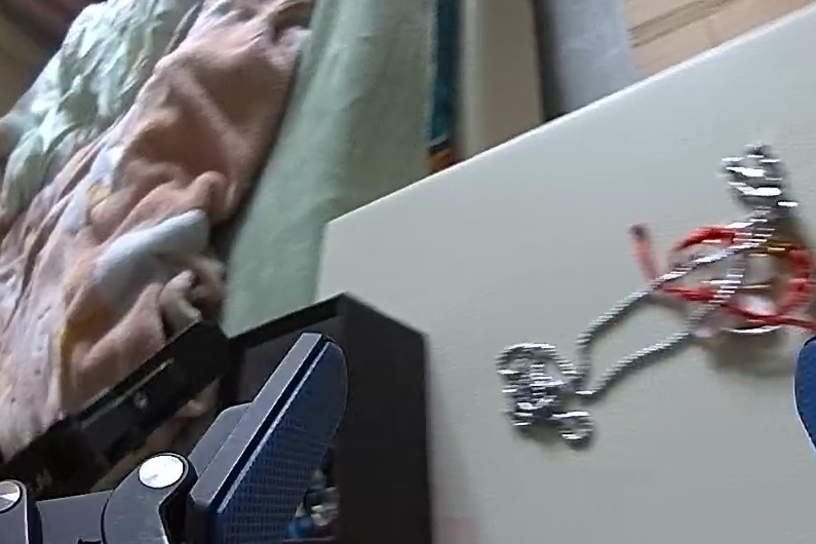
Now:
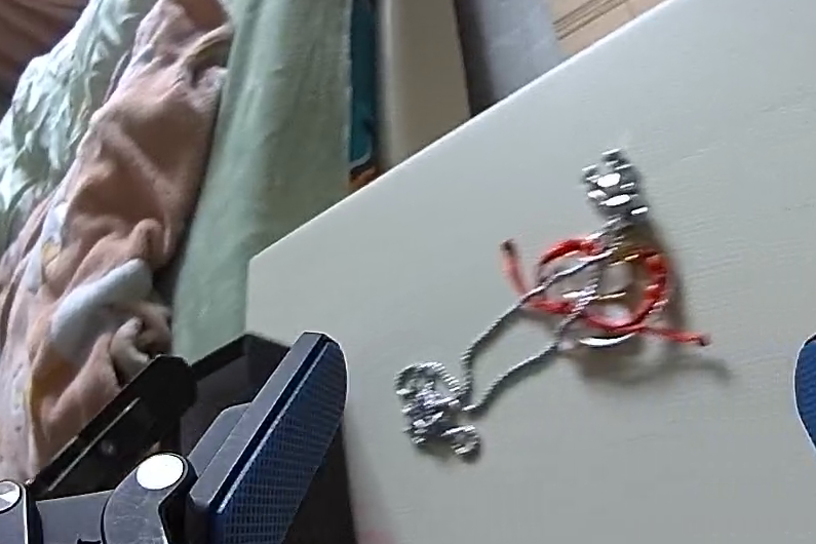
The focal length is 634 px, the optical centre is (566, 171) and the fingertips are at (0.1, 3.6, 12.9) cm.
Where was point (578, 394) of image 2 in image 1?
[710, 384]
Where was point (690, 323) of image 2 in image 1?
out of view
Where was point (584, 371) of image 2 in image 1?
[718, 360]
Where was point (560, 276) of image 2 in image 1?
[698, 263]
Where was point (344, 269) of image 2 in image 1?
[436, 243]
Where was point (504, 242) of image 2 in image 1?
[633, 226]
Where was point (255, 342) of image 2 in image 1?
[350, 303]
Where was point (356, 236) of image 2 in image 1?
[451, 211]
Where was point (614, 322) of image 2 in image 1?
[757, 312]
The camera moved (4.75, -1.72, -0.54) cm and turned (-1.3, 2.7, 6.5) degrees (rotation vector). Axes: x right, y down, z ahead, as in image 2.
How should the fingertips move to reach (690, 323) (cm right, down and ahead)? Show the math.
Match in image 1: out of view, so can't triangulate
Depth ≈ 22.5 cm
Right of the camera ≈ 4.5 cm
Down from the camera ≈ 5.6 cm
Offset = (right, down, depth) − fingertips = (4.5, 5.6, 22.5) − (0.1, 3.6, 12.9) = (4.4, 2.0, 9.6) cm
Is that point where the fingertips would close? no
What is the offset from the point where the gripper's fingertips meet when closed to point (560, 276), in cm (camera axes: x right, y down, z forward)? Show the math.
Match in image 1: (698, 263)
Lens distortion: small
Corrected for the turn = (698, 263) rotated by (1.3, -2.7, -6.5) degrees = (675, 234)
Disparity in x = 675 − 560 = 115 px
Pixels from centre = 675 − 566 = 109 px
Depth = (focal length × move right − pixels from centre × move ahead) ÷ disparity = (634 × 4.75 − 109 × (-0.54)) ÷ 115 = (3011.5 − (-58.86)) ÷ 115 = 3070.36 ÷ 115 = 26.7 cm
Right of the camera = (x − centre x) × depth ÷ focal length = (560 − 566) × 26.7 ÷ 634 = -0.3 cm
Down from the camera = (y − centre y) × depth ÷ focal length = (276 − 171) × 26.7 ÷ 634 = 4.4 cm
Offset = (right, down, depth) − fingertips = (-0.3, 4.4, 26.7) − (0.1, 3.6, 12.9) = (-0.4, 0.8, 13.8) cm
Is that point where the fingertips would close? no
